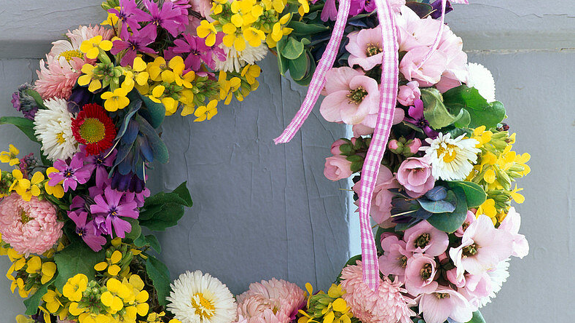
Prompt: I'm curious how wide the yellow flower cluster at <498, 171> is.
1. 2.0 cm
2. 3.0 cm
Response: 2

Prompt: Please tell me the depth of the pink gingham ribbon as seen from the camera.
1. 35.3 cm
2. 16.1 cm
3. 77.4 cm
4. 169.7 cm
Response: 1

